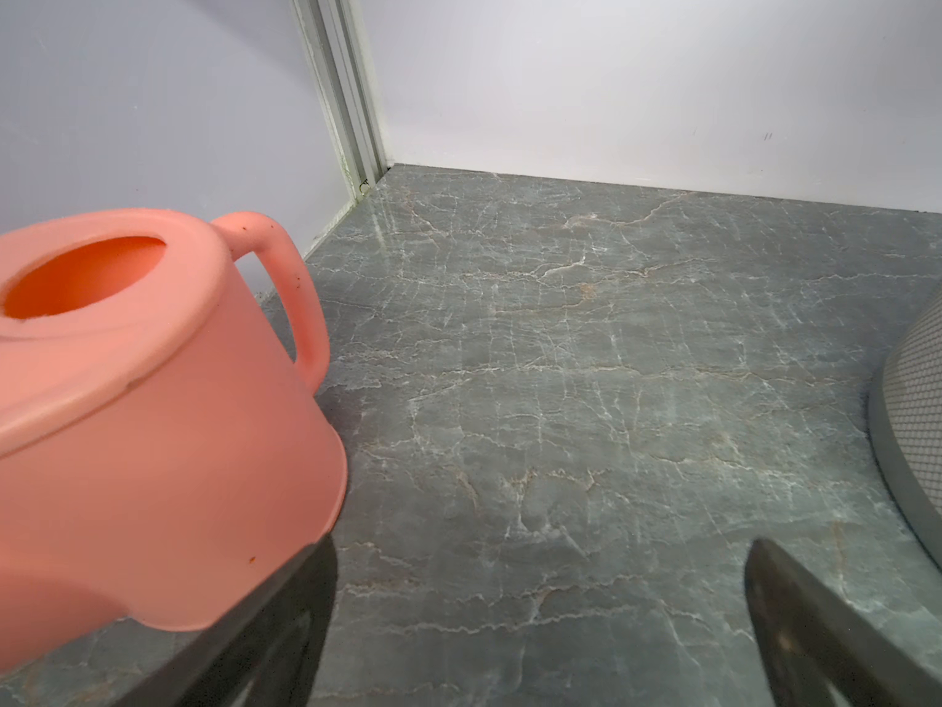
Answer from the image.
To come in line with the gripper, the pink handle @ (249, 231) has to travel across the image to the right.
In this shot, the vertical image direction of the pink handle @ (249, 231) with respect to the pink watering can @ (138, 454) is up.
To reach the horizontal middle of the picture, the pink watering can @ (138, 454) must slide right.
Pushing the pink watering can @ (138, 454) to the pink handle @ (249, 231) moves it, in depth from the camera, farther
